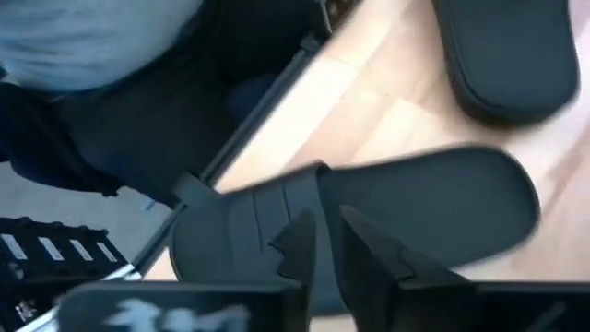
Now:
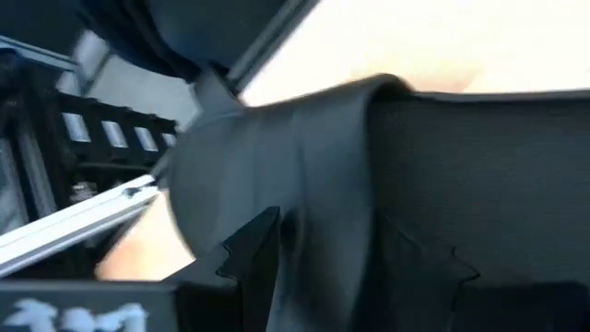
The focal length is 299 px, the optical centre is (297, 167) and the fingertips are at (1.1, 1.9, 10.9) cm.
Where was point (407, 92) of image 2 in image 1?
[326, 170]
